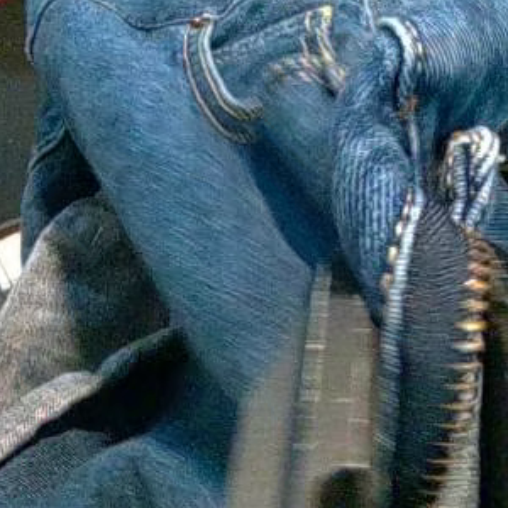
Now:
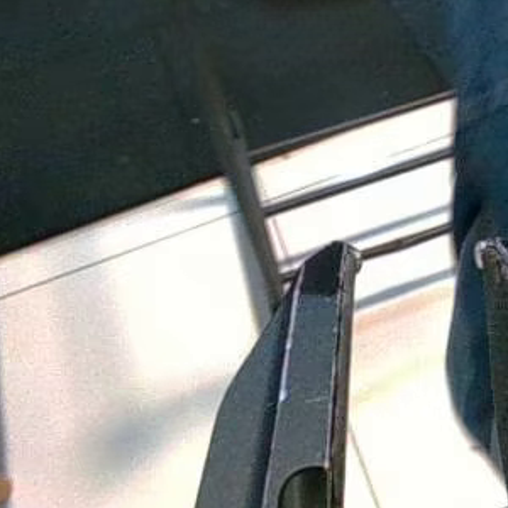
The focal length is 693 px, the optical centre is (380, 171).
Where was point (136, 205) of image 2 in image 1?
out of view
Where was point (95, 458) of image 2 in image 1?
out of view
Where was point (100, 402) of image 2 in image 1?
out of view
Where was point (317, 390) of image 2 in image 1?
on the gripper
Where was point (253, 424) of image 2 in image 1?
on the gripper
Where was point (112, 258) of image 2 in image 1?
out of view
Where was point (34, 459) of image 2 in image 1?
out of view
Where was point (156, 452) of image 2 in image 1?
out of view
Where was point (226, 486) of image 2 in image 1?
on the gripper
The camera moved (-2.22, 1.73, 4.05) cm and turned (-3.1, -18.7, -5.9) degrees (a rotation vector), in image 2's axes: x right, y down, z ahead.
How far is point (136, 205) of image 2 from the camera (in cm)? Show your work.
Same point in image 1: out of view, so can't triangulate
Estimated depth: about 108.8 cm
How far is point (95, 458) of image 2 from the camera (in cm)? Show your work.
Same point in image 1: out of view, so can't triangulate
Estimated depth: about 84.7 cm
